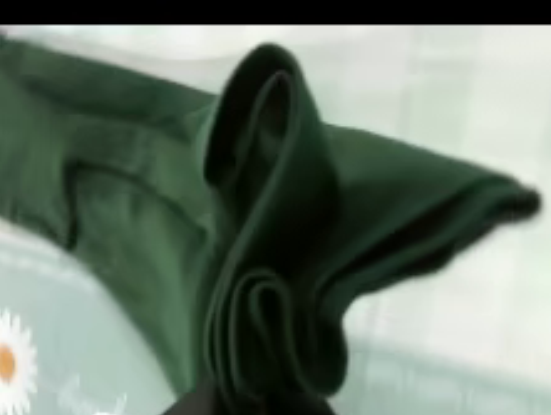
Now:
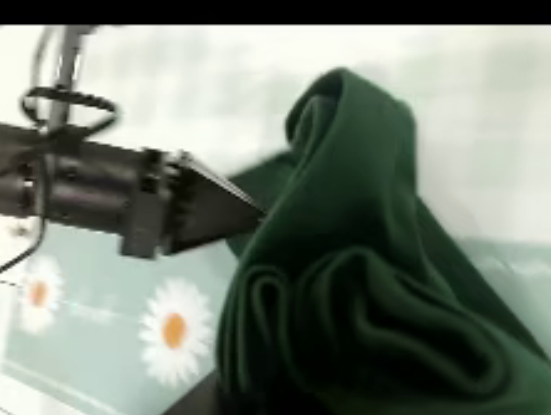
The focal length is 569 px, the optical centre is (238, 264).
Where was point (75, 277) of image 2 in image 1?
out of view
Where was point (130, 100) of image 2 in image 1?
out of view
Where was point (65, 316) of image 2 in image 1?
out of view
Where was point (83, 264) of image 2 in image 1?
out of view
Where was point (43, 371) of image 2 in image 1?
out of view
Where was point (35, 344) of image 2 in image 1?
out of view
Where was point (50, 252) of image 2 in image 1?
out of view
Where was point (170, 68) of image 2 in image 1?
out of view
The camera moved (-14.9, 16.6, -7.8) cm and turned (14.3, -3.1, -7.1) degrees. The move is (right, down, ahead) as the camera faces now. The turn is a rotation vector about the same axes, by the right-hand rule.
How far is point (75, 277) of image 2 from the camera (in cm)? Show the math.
Match in image 1: out of view, so can't triangulate
Depth by eye ~ 80.1 cm
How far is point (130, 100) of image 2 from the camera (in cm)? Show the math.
Match in image 1: out of view, so can't triangulate
Depth by eye ~ 79.3 cm
